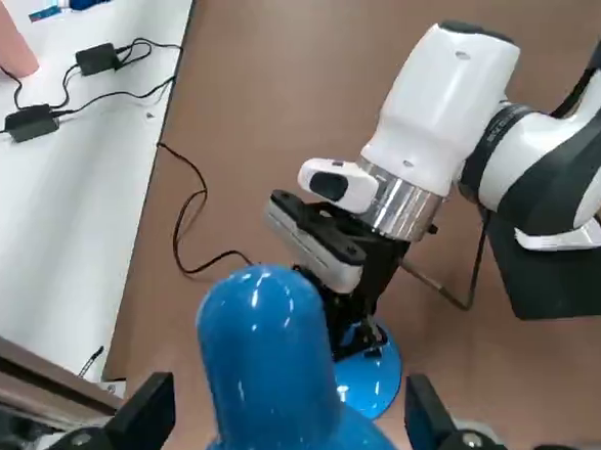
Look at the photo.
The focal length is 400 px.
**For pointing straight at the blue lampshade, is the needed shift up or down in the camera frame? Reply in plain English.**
From the wrist cam's viewpoint, getting the tool on the blue lampshade means going down.

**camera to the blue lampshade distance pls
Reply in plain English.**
The distance between the camera and the blue lampshade comes out to 151 mm.

